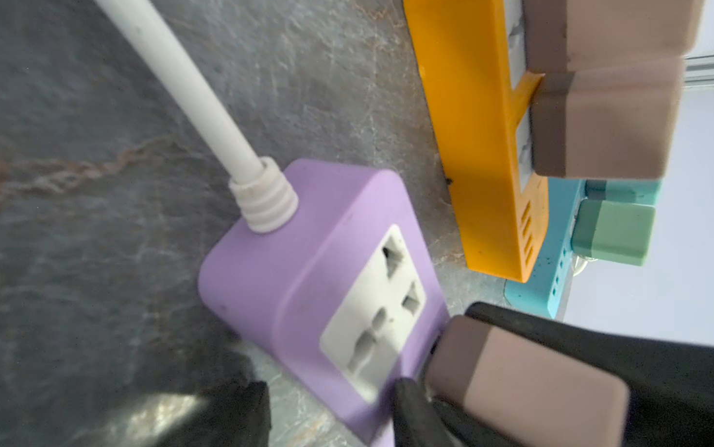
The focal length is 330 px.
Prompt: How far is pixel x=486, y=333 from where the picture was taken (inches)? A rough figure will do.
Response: 4 in or so.

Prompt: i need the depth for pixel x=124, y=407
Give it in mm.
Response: It's about 69 mm away.

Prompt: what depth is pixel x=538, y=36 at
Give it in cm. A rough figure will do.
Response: Somewhere near 13 cm.

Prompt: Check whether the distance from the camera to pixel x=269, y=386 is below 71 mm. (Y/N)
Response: N.

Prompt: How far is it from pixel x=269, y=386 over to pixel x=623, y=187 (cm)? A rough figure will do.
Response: 31 cm or so.

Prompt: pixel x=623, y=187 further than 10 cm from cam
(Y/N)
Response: Y.

